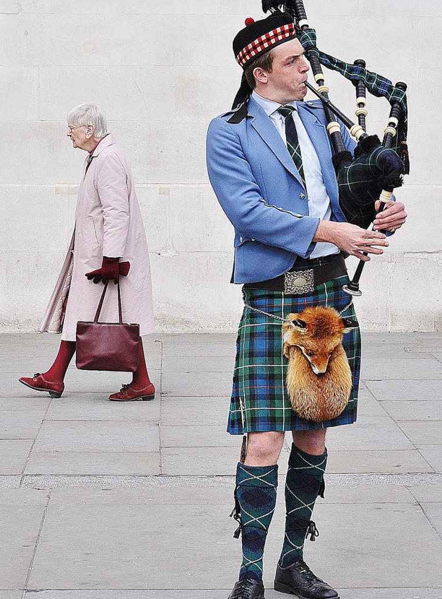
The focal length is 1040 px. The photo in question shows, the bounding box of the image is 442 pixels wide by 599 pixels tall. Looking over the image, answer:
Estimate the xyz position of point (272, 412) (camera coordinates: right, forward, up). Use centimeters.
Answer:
(17, 339, -37)

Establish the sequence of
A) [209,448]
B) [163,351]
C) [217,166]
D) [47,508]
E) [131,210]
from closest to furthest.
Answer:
[217,166] → [47,508] → [209,448] → [131,210] → [163,351]

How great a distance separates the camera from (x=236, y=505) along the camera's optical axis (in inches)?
135

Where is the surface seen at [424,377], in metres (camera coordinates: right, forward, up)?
(1.47, 7.58, -0.56)

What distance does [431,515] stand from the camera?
4.38 metres

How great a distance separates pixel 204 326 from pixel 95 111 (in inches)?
138

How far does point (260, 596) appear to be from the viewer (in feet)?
11.1

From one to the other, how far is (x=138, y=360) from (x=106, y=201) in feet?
3.36

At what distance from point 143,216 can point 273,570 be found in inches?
243

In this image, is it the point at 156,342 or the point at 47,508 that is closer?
the point at 47,508

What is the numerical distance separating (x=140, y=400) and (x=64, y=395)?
0.56 metres

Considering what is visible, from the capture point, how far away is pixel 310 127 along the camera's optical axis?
3539 mm

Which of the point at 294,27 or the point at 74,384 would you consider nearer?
the point at 294,27

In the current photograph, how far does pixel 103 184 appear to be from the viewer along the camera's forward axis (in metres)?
6.39

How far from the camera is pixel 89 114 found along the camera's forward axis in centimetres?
647

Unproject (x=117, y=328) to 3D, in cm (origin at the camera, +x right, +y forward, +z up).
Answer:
(-63, 634, -18)

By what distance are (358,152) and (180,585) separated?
160cm

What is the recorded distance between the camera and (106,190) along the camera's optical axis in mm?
6380

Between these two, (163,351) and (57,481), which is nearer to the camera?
(57,481)

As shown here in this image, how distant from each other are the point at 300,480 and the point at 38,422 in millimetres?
2907

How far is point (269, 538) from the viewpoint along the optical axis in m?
4.13

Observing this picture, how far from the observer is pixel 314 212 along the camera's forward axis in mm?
3453

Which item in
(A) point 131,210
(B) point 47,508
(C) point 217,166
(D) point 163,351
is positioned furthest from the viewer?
(D) point 163,351
